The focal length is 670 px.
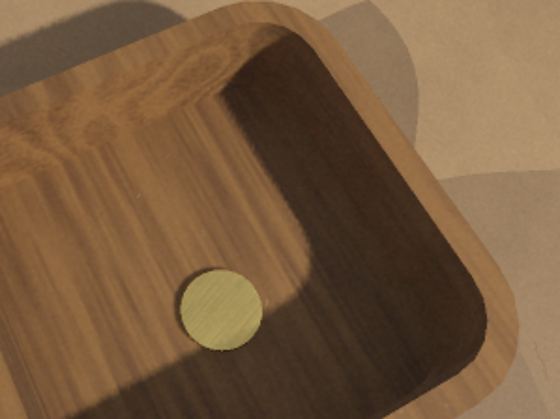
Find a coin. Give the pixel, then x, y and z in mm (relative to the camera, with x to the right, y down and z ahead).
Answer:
(221, 311), at (-17, 28, 187)

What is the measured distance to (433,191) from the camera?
6.85 inches

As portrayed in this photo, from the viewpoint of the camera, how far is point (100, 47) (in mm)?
219

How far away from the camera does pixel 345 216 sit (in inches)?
8.07

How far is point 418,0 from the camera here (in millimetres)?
243

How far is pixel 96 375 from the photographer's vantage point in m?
0.178

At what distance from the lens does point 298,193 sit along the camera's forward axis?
0.206 metres

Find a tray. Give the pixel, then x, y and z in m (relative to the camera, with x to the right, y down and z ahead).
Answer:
(182, 201), at (-0.030, -0.003, 0.200)

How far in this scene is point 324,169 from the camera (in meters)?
0.210
